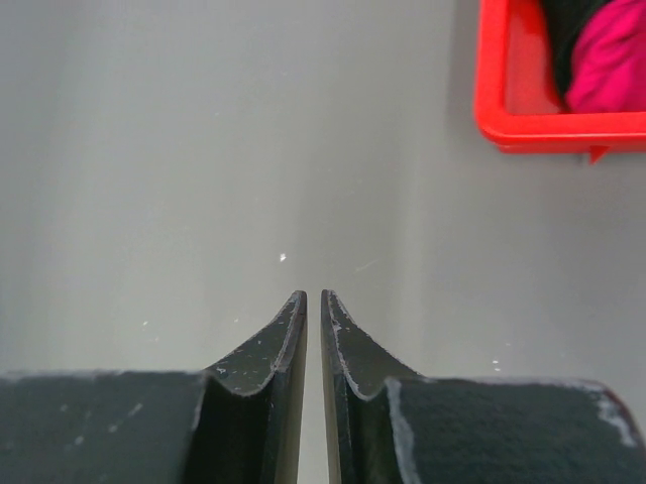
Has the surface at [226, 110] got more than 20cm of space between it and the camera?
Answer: yes
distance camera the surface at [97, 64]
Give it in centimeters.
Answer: The surface at [97, 64] sits about 44.2cm away.
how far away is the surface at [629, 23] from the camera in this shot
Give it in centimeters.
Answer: Somewhere near 24.3cm.
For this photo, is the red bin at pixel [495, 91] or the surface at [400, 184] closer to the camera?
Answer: The red bin at pixel [495, 91] is nearer.
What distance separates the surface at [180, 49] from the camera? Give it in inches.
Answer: It's 15.9in away.
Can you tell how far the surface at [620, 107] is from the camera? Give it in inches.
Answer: Looks like 9.4in.
